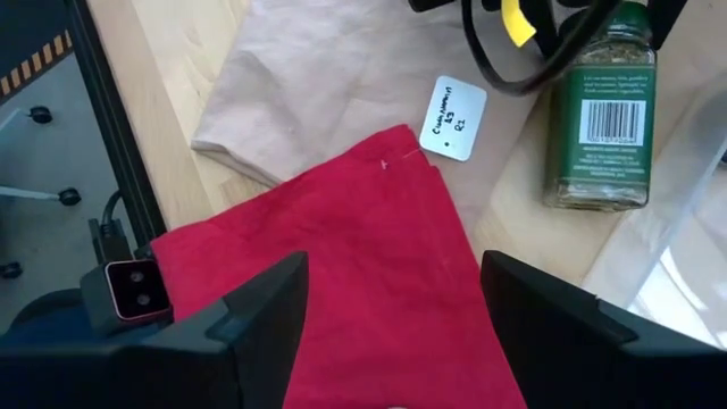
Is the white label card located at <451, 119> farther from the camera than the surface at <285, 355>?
Yes.
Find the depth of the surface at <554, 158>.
Approx. 0.205m.
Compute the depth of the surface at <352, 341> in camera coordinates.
Approx. 0.247m.
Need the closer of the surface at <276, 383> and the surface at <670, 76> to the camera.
The surface at <276, 383>.
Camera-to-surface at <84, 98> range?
Approx. 1.392m.
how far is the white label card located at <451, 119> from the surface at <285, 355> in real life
Approx. 0.197m.
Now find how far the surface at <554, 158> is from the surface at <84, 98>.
Approx. 1.707m.
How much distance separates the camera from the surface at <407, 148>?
Approx. 0.244m.
